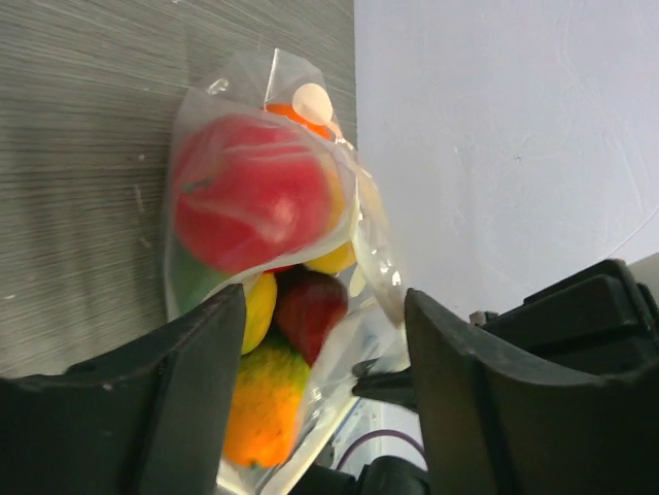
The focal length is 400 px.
[INFO] point (220, 40) z-depth: 30.1 cm
[INFO] depth separation point (478, 319) to point (417, 265): 39.8 cm
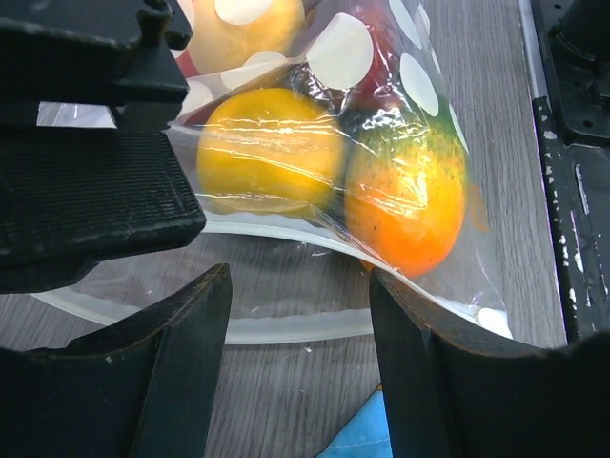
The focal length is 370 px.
[INFO] point (172, 412) z-depth: 8.3 cm
